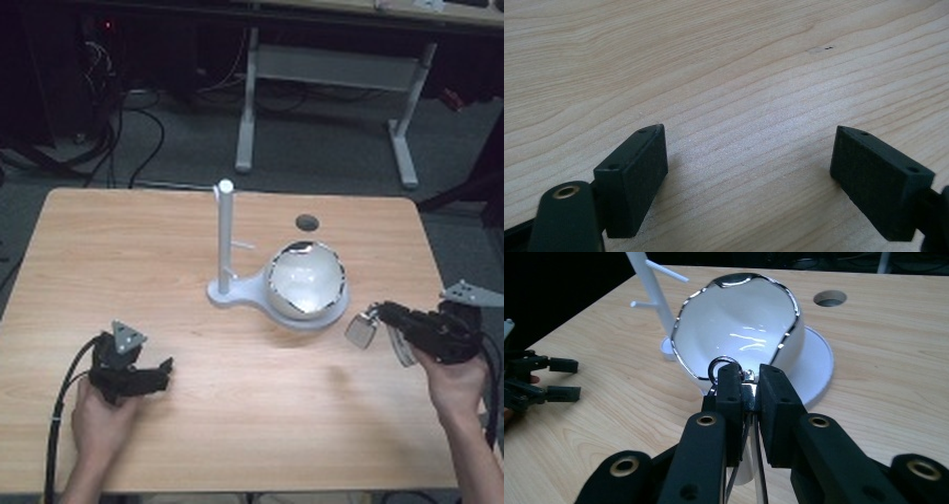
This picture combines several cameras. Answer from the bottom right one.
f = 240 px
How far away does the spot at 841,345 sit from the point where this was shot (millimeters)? about 301 mm
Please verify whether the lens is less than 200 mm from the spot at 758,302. no
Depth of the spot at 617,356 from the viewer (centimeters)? about 41.4 cm
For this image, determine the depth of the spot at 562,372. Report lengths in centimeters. about 39.9 cm
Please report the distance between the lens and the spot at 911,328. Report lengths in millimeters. about 291 mm
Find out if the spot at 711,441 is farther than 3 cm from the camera yes
